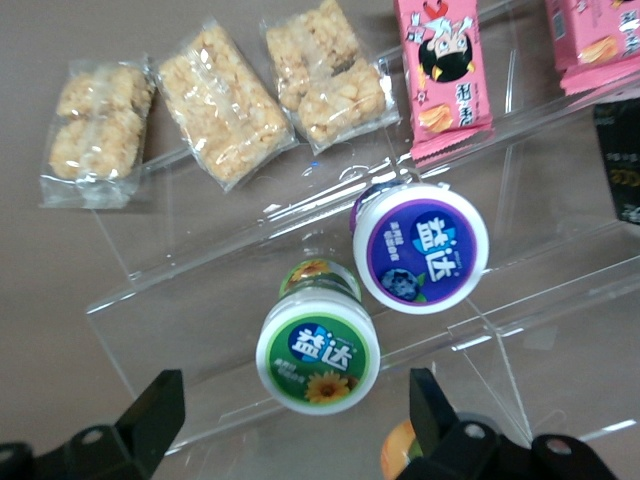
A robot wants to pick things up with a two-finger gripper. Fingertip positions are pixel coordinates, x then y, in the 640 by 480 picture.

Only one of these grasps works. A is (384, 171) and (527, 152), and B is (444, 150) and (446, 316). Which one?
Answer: B

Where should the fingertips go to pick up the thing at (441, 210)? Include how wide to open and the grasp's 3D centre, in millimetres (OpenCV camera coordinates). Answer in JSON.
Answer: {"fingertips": [[414, 323], [420, 147]], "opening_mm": 86, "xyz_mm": [45, -1, 186]}

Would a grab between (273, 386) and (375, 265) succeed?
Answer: No

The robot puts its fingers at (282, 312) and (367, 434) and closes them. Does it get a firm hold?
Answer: No

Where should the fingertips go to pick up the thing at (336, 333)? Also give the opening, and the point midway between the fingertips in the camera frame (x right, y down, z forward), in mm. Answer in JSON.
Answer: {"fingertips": [[245, 327], [395, 337]], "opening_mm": 77, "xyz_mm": [-2, 47, 197]}

